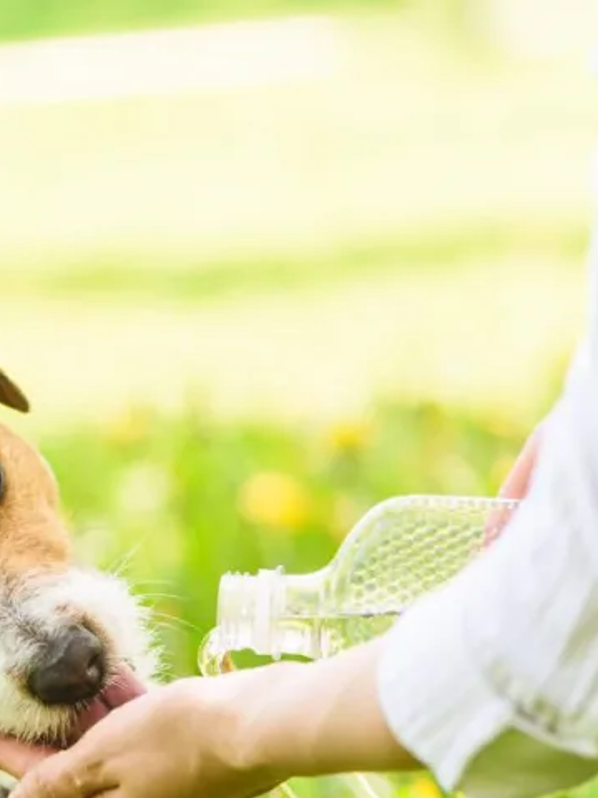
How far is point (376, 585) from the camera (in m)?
2.367
